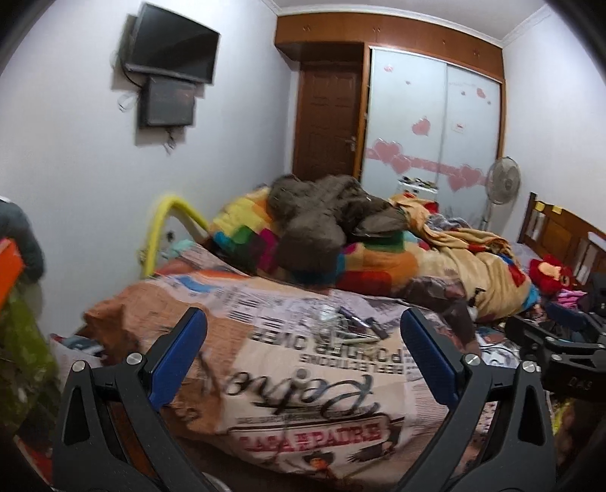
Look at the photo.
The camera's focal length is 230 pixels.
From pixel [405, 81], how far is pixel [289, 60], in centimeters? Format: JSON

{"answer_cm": 153.7}

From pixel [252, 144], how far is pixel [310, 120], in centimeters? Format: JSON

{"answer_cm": 105.1}

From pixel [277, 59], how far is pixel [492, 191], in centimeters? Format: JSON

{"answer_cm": 258.2}

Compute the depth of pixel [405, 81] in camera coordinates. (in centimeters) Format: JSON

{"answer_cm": 169.7}

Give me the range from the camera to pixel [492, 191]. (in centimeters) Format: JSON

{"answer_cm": 141.3}

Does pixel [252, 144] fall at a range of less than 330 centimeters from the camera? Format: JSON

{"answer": true}

